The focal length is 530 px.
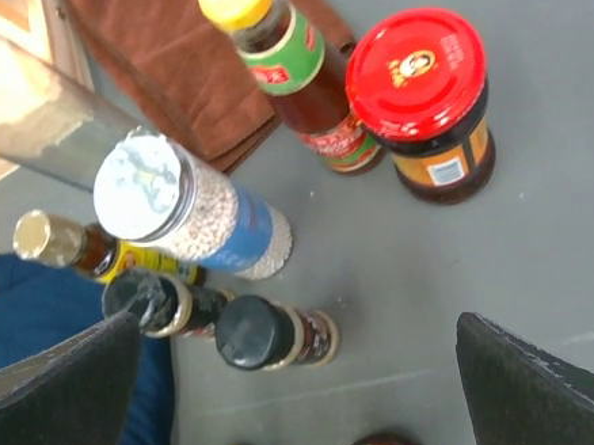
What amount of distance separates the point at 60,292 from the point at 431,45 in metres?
0.35

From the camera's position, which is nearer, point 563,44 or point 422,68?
point 422,68

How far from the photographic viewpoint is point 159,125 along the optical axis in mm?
468

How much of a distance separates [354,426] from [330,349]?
55 mm

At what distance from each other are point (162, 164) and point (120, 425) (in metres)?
0.17

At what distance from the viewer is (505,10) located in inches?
15.12

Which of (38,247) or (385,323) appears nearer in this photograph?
(38,247)

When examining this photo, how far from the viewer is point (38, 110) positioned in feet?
1.01

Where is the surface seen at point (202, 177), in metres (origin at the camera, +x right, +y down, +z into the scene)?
(-0.051, -0.024, 0.293)

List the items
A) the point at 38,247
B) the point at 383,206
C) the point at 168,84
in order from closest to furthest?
the point at 38,247
the point at 383,206
the point at 168,84

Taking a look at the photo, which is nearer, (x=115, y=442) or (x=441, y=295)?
(x=115, y=442)

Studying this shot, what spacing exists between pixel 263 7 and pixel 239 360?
174mm

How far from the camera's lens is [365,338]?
0.36 meters

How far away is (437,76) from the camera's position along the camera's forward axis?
24.6cm

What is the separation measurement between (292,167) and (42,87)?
0.18 m

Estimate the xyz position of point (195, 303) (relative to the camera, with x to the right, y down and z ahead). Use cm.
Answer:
(-6.7, 5.4, 35.1)

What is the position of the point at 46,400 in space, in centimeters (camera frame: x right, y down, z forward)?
(-4.5, 3.2, 9.4)

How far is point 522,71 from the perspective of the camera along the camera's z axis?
36.8 centimetres

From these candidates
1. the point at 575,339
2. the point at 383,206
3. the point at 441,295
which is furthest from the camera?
the point at 383,206

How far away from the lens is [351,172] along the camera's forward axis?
1.285 feet

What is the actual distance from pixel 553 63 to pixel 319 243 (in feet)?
0.67

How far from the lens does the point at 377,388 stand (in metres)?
0.35

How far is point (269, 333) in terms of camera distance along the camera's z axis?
0.916 ft
